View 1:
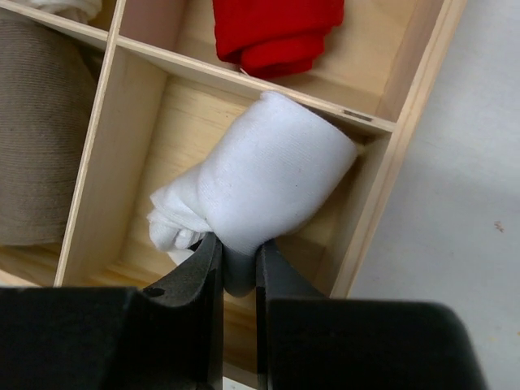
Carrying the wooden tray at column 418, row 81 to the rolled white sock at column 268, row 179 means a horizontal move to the left in the frame.
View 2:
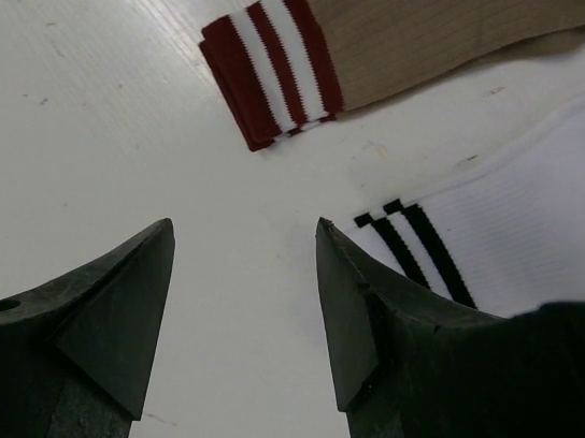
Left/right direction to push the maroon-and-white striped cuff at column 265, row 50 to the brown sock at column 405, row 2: right.
